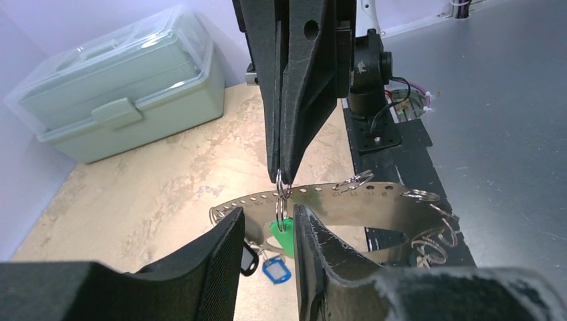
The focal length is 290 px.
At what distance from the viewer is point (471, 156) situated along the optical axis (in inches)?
15.96

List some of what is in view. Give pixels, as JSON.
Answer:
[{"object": "keyring", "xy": [362, 178]}, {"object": "green key", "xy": [285, 238]}]

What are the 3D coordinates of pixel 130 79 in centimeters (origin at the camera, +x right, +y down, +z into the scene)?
(-32.0, -17.0, 57.8)

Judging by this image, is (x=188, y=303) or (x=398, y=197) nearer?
(x=188, y=303)

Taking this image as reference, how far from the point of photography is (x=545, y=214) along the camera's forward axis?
32.8 cm

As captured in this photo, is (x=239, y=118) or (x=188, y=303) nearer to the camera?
(x=188, y=303)

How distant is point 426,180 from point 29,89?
0.767 meters

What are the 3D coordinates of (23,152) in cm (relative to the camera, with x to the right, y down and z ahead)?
(-62.2, -2.4, 66.7)

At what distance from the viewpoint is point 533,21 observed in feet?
1.829

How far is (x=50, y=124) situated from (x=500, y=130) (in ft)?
2.845

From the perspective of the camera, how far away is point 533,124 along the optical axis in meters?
0.408

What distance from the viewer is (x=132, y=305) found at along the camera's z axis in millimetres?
37

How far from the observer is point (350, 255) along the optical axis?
87 millimetres

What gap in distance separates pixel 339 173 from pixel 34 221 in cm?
70.5

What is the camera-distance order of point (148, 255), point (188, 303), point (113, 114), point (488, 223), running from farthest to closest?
point (113, 114) > point (148, 255) > point (488, 223) > point (188, 303)

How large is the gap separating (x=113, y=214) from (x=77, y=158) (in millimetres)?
242

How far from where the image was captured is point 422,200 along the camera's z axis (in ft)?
0.535

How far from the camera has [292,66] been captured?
15.0 cm
